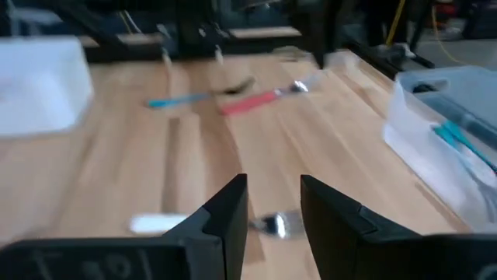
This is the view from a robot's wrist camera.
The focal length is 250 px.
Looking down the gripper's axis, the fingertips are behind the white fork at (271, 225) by 9.3 cm.
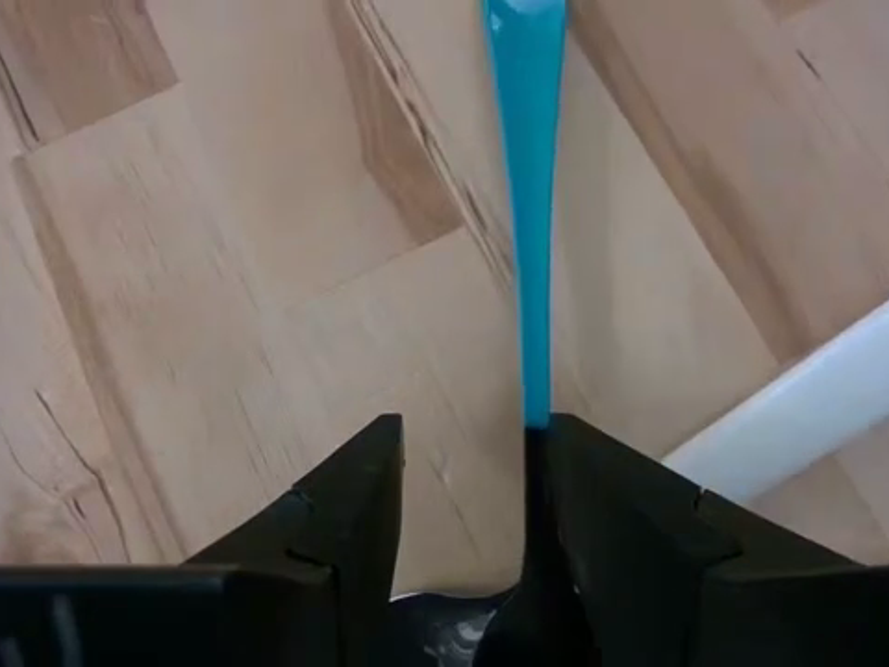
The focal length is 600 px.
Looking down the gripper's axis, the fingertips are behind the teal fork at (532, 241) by 1.8 cm.
